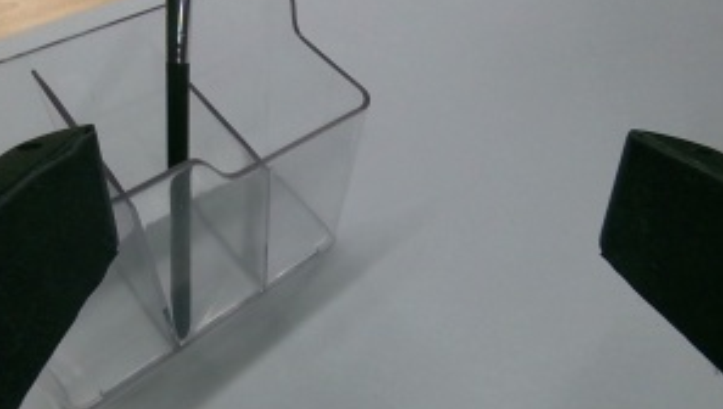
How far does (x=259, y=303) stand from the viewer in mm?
218

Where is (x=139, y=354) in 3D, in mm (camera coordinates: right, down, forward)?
(-79, 54, 184)

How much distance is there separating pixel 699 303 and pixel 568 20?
0.35 meters

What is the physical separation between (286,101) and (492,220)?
0.12m

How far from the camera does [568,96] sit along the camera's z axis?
12.91 inches

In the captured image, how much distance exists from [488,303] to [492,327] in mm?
11

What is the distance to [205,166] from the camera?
131 mm

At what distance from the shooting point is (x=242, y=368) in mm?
201

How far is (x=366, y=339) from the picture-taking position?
8.49 inches

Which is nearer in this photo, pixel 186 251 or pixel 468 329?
pixel 186 251

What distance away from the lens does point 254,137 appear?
0.23 meters

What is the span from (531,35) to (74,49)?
29.9cm

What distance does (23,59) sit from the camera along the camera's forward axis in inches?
5.49

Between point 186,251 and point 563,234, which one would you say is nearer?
point 186,251

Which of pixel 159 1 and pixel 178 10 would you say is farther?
pixel 159 1

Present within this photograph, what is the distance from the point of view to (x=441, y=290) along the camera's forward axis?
234 millimetres

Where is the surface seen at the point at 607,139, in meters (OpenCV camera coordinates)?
(0.139, -0.037, 0.308)
